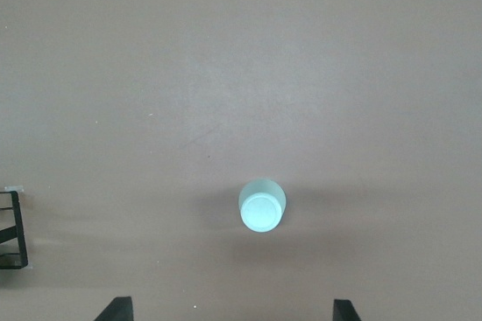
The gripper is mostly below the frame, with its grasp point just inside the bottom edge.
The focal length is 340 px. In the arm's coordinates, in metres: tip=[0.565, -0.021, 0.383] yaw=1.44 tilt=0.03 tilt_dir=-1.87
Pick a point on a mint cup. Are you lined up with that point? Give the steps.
Mint cup: at (263, 204)
Spot straight below the gripper: (255, 205)
Offset right in the image ~ 0.011 m
Offset up in the image ~ 0.000 m
Image right, in the arm's axes = (cos(yaw), sin(yaw)) = (cos(1.44), sin(1.44)) = (0.130, 0.991)
Image up, in the arm's axes = (-sin(yaw), cos(yaw)) = (-0.991, 0.130)
Move = offset right * image right + offset up * image up = 0.011 * (0.130, 0.991) + 0.000 * (-0.991, 0.130) = (0.001, 0.011) m
Target = tip + move = (0.565, -0.021) + (0.001, 0.011) = (0.566, -0.010) m
Distance to move = sqrt(0.001**2 + 0.011**2) = 0.011 m
Lined up (within 0.02 m)? 0.011 < 0.02, so yes
